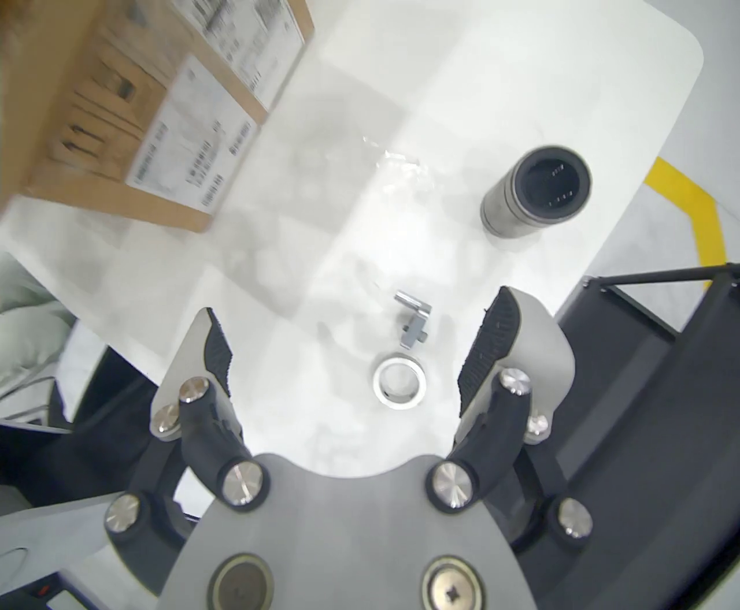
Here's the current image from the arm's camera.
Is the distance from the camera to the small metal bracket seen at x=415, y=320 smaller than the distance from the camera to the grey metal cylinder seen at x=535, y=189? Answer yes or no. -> no
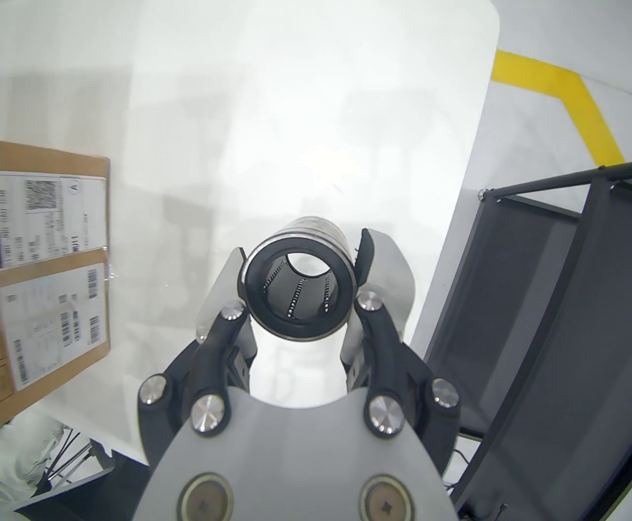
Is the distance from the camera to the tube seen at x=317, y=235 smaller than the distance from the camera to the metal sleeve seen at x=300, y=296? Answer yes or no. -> yes
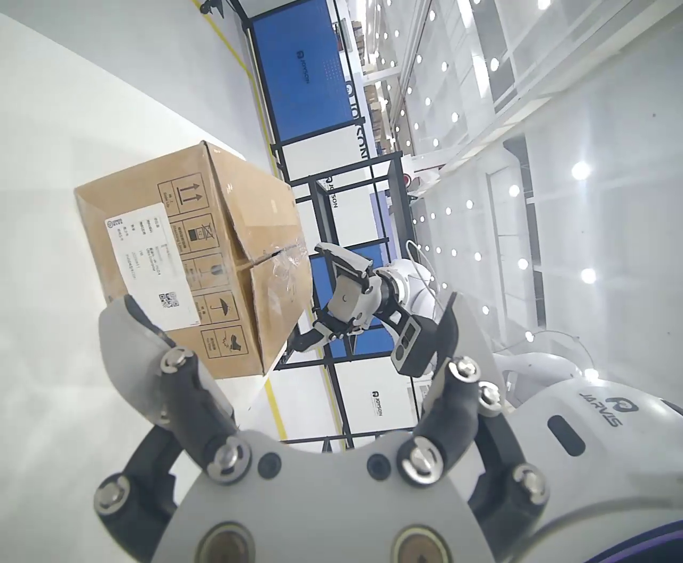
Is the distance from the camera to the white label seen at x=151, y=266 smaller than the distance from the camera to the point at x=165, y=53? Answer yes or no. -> yes
